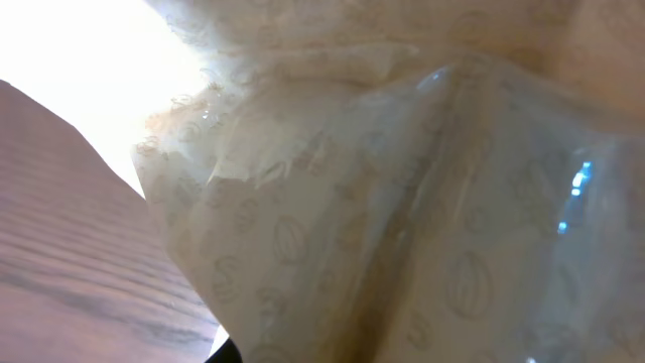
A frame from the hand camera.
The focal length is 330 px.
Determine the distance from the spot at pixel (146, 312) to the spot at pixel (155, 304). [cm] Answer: about 0.8 cm
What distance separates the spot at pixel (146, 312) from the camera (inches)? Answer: about 7.9 in
